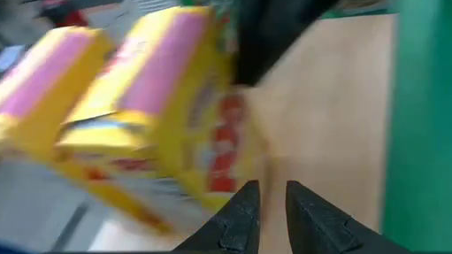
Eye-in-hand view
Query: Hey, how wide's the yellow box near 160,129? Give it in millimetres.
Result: 78mm
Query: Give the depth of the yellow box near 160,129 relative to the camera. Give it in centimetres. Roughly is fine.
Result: 9cm
